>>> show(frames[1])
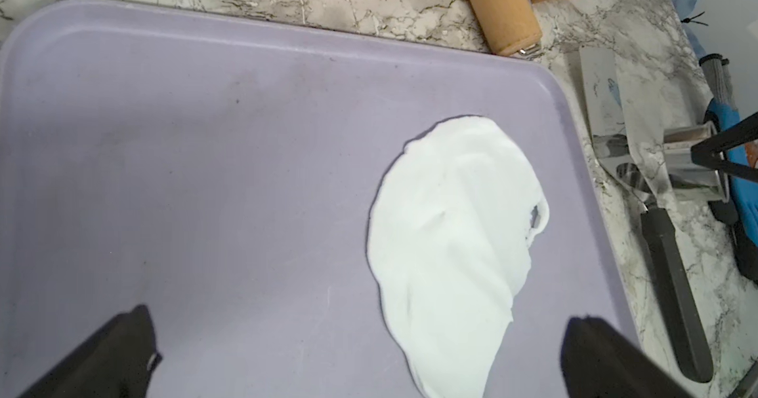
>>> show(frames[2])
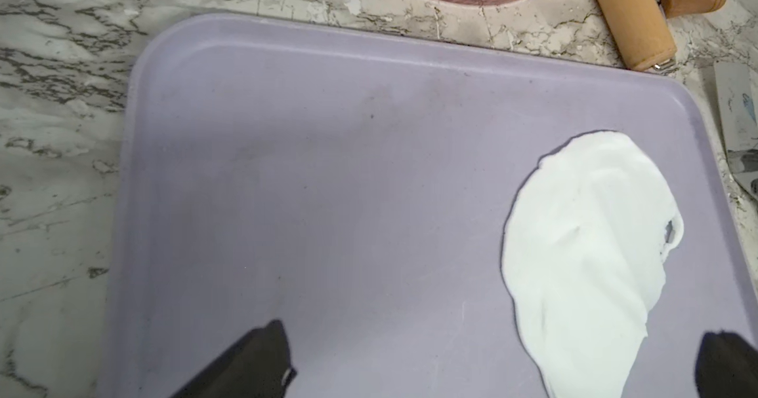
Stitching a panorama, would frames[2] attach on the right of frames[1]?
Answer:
no
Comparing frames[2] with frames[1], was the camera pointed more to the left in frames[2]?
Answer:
yes
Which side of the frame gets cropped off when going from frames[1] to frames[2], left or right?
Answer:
right
